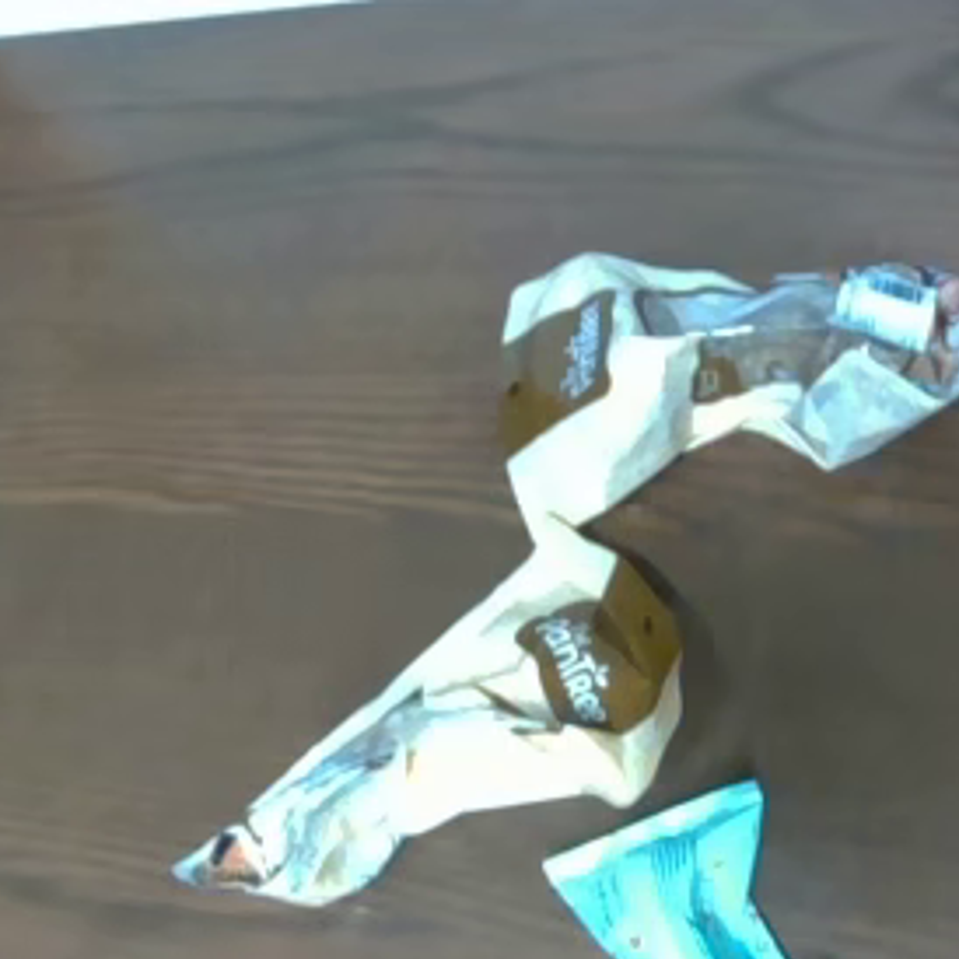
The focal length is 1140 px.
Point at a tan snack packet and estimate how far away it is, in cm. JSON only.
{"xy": [533, 705], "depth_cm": 43.6}
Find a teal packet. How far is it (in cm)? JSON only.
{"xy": [656, 880], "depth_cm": 39.8}
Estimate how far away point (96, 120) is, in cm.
70.1
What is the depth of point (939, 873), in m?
0.420
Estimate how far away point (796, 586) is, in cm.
47.4
